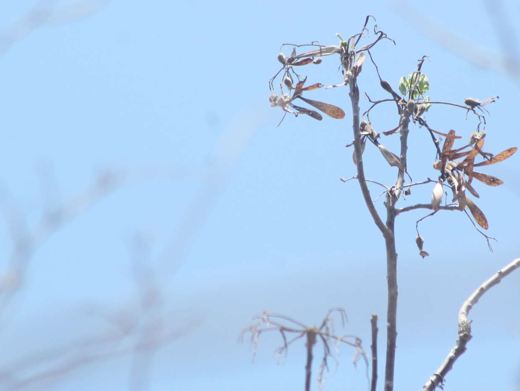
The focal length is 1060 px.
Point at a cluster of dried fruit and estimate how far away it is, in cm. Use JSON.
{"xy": [466, 172], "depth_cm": 112.0}
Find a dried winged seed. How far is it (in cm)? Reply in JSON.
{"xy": [316, 53], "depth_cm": 122.6}
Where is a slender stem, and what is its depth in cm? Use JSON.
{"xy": [359, 158], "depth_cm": 104.0}
